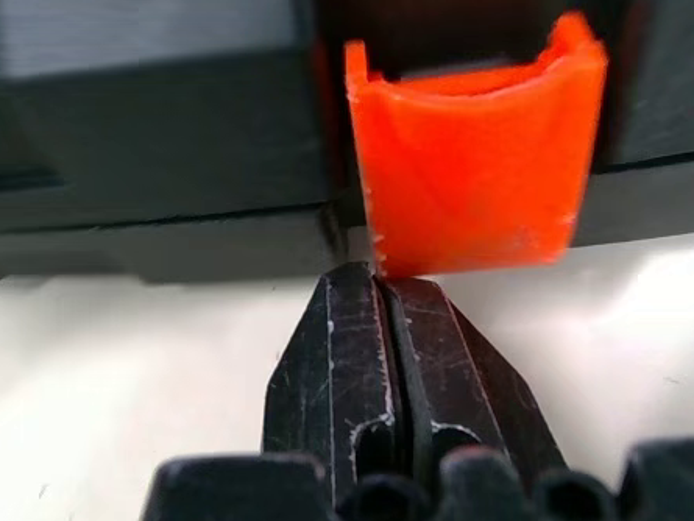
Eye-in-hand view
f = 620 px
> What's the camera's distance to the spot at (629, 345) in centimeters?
Approx. 11.2 cm
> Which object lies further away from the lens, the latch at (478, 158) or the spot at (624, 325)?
The spot at (624, 325)
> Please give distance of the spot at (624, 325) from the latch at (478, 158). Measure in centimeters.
Approx. 5.6 cm
